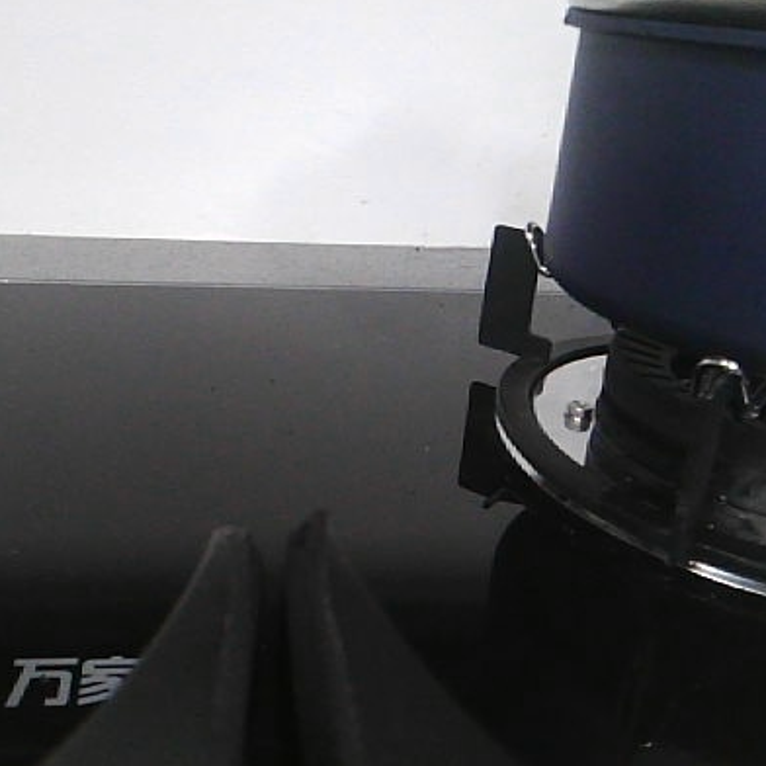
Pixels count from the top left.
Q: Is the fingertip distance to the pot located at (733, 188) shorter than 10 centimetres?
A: No
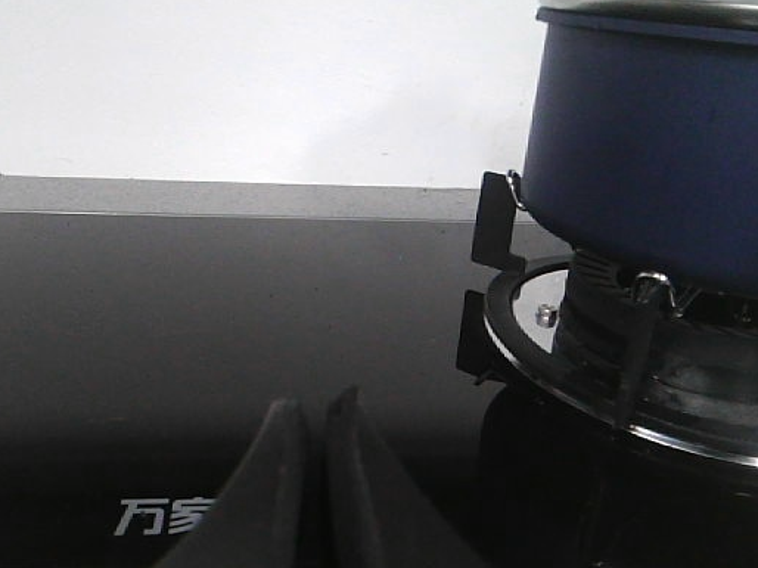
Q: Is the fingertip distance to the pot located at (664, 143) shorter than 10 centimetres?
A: No
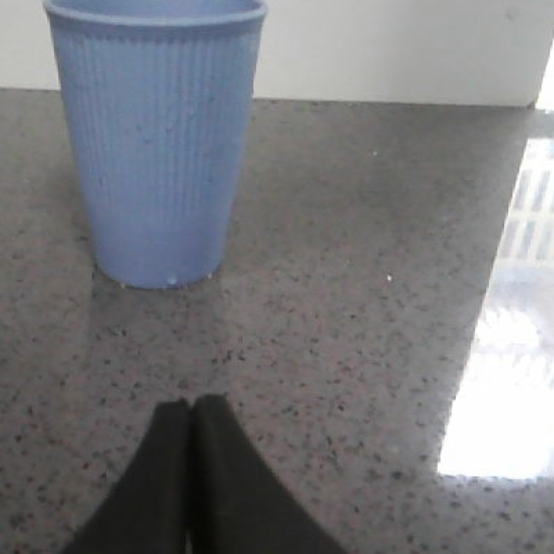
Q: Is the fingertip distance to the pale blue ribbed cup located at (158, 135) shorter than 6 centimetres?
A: No
